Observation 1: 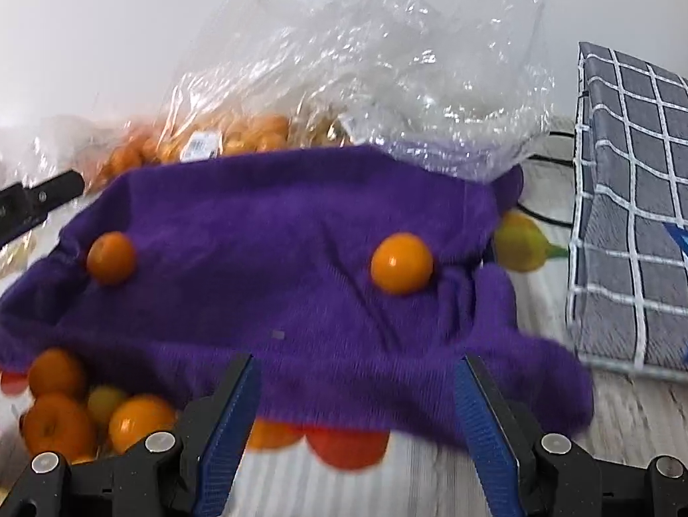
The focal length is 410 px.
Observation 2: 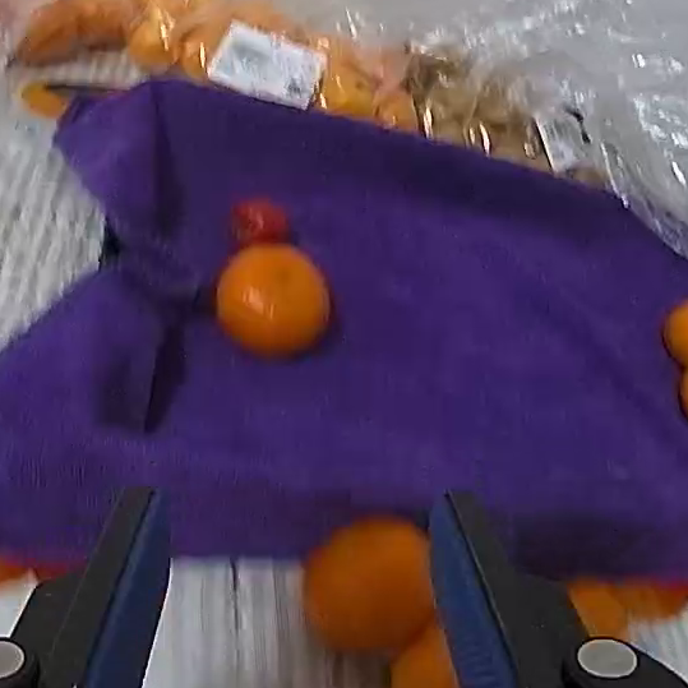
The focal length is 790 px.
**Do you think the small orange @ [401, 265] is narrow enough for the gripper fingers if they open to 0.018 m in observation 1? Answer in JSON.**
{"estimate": false}

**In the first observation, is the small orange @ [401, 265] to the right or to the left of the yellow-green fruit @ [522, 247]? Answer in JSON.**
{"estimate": "left"}

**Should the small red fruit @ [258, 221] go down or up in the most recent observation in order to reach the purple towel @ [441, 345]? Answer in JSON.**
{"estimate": "down"}

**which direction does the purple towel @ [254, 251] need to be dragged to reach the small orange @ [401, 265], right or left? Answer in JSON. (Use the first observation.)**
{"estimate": "right"}

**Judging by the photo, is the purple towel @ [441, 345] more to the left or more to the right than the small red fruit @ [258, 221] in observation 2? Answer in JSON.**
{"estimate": "right"}

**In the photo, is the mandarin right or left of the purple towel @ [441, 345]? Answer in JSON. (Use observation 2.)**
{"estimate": "left"}

